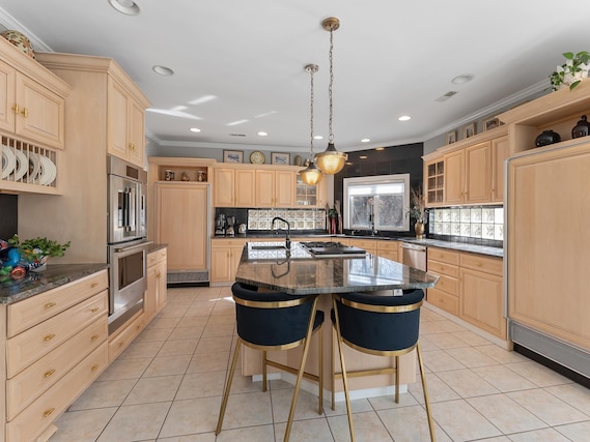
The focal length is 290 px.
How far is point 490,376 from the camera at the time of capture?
7.37ft

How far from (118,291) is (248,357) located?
1213 millimetres

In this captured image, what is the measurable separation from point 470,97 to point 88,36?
3.80 metres

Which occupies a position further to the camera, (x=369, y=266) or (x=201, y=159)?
(x=201, y=159)

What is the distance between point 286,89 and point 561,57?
99.4 inches

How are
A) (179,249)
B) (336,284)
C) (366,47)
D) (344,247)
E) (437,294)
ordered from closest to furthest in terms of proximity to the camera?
1. (336,284)
2. (366,47)
3. (344,247)
4. (437,294)
5. (179,249)

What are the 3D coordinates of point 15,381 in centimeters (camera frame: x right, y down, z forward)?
(-134, 77, 143)

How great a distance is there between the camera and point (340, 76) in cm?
287

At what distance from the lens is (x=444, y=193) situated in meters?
4.09

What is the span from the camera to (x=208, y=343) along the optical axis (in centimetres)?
289

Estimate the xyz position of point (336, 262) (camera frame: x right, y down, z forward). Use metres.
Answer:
(0.33, 0.33, 2.25)

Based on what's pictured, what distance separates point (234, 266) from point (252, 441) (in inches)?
142

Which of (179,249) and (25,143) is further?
(179,249)

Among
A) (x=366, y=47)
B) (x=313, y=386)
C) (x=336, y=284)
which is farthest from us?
(x=366, y=47)

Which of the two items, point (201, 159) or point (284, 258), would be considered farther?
point (201, 159)

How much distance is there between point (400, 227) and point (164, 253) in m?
3.94

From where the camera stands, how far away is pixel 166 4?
1.95m

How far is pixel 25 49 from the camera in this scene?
1963 mm

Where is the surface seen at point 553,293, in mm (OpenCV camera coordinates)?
(2067, 580, 2231)

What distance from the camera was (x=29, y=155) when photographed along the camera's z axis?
2062 millimetres

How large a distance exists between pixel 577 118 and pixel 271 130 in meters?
3.71

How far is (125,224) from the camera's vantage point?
103 inches

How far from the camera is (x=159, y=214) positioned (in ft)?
15.8
